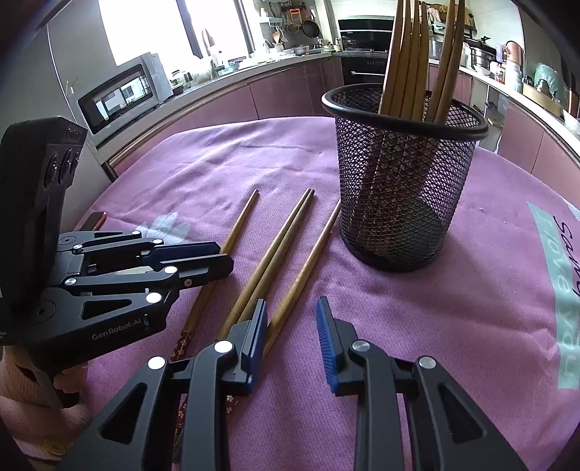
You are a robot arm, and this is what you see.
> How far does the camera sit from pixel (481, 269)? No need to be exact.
4 in.
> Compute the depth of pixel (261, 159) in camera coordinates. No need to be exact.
10 in.
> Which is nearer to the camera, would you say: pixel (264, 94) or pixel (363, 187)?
Pixel (363, 187).
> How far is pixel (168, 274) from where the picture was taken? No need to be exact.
4 in.
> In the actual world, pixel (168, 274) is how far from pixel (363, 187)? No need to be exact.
4 in.
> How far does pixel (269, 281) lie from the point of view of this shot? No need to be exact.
6 in.
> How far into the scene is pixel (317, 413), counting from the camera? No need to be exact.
4 in.
